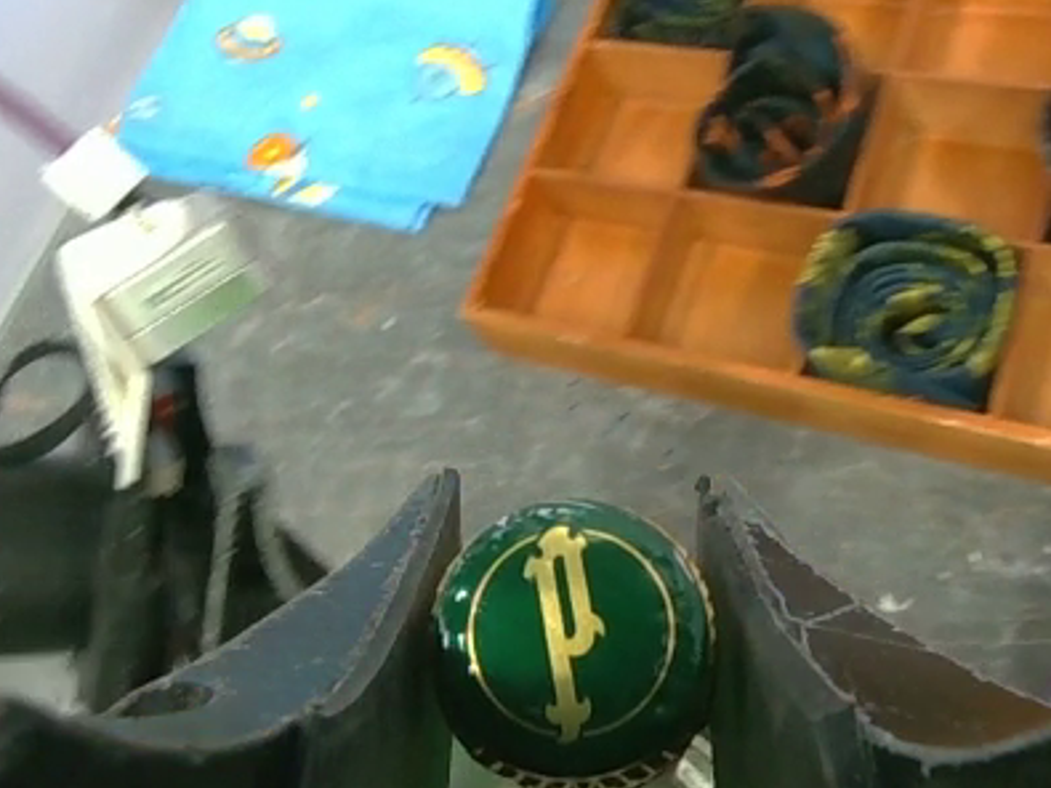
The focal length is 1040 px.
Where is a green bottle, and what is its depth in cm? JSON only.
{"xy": [573, 613], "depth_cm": 10.1}
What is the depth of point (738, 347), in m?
0.519
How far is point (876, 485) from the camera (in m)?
0.475
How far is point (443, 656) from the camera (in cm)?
10.4
